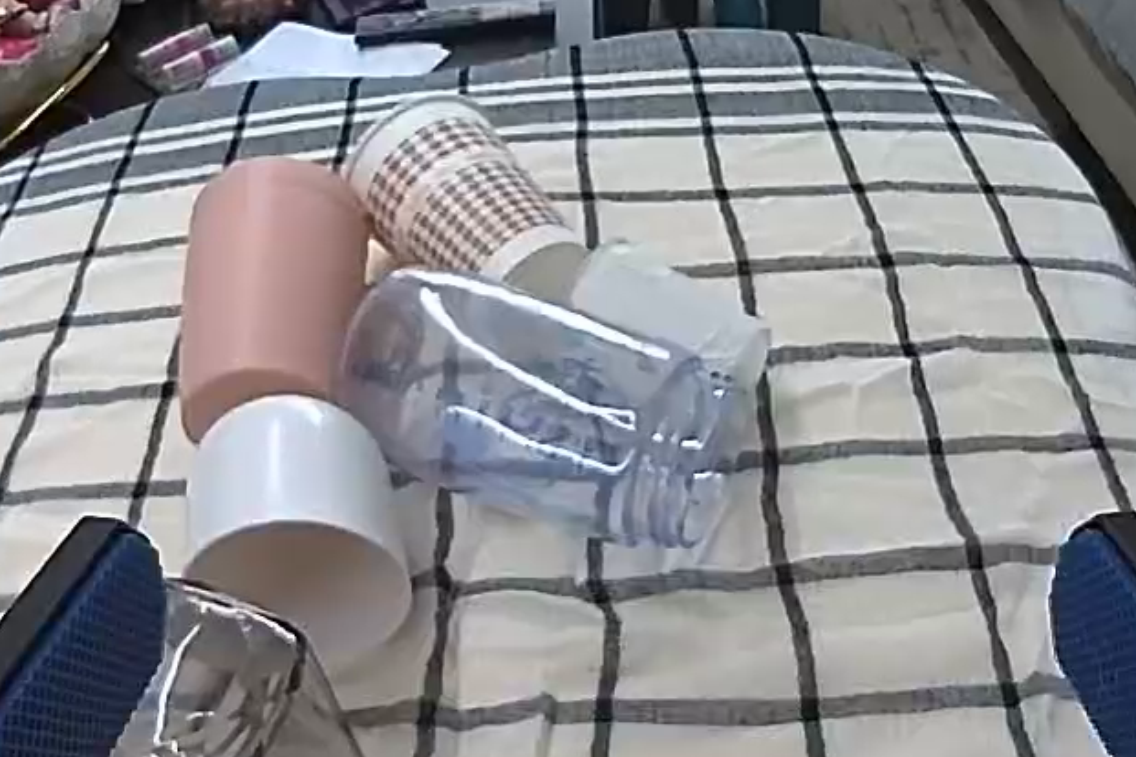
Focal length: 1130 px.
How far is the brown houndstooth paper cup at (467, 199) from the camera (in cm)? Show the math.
Physical span ≈ 5.9 cm
Endpoints: (396, 255), (516, 162)
Span in pixels = sqrt((516 - 396)^2 + (255 - 162)^2) = 152 px
Distance = focal length * physical span / span in pixels = 1130 * 5.9 / 152 = 43.9 cm
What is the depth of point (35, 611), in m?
0.09
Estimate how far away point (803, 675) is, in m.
0.31
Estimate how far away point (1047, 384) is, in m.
0.40
